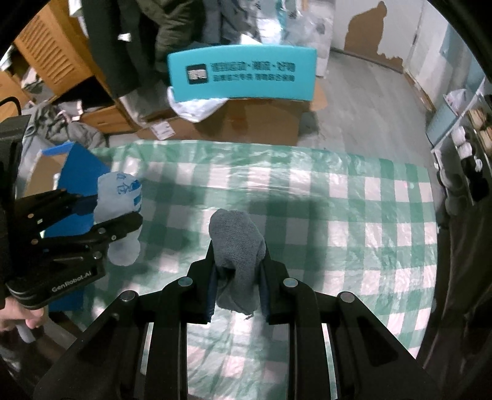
Suppose the robot's fingers can barely span the grey knitted sock at (236, 242). Would they span the teal box at (243, 76)?
Answer: no
Claim one: the teal box at (243, 76) is longer than the grey knitted sock at (236, 242). Claim two: the teal box at (243, 76) is shorter than the grey knitted sock at (236, 242). Which one can be rejected, claim one or claim two?
Answer: claim two
